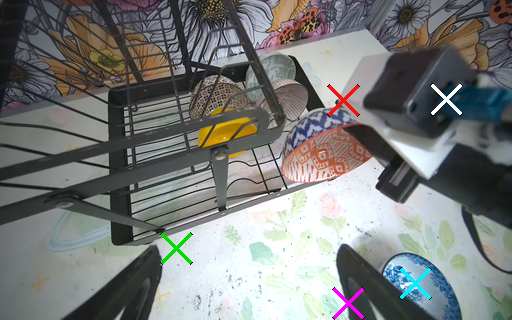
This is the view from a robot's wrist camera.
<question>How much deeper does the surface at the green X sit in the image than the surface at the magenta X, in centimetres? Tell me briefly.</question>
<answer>That's about 22.4 cm.</answer>
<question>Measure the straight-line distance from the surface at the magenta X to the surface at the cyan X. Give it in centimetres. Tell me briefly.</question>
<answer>About 34.1 cm.</answer>
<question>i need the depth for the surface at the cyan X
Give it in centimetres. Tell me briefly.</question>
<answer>30.1 cm, roughly.</answer>
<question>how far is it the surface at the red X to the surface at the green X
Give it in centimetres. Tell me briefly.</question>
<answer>Close to 33.0 cm.</answer>
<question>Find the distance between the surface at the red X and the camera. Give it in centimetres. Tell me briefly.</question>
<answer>The surface at the red X sits about 10.9 cm away.</answer>
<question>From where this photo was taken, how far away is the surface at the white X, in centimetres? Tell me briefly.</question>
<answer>It's roughly 8.0 cm from the lens.</answer>
